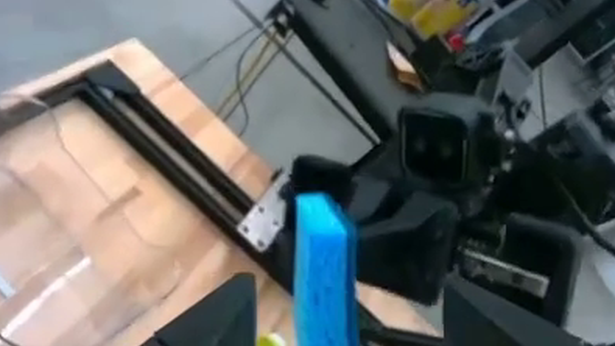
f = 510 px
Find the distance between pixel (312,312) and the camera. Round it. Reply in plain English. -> 15 cm from the camera.
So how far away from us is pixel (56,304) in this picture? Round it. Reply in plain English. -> It's roughly 51 cm from the lens.
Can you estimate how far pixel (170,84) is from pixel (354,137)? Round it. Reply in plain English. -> About 210 cm.
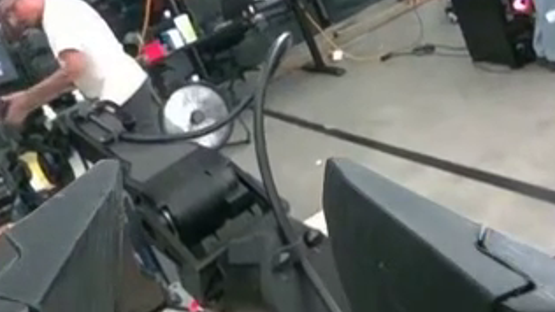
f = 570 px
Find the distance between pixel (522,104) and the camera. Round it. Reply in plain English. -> 315 cm from the camera.
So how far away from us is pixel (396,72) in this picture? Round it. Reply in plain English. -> It's roughly 433 cm from the lens.
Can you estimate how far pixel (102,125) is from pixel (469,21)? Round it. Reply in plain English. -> About 357 cm.
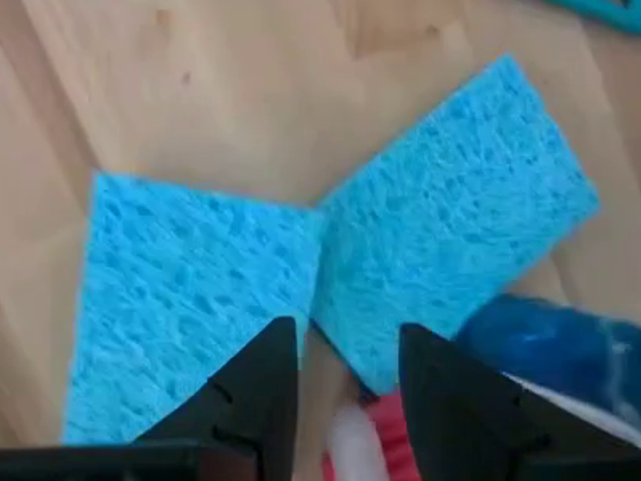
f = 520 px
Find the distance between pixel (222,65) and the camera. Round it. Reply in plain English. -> 16 cm from the camera.
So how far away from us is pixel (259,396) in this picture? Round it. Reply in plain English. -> It's roughly 7 cm from the lens.
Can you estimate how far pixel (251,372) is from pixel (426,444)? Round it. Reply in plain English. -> About 3 cm.
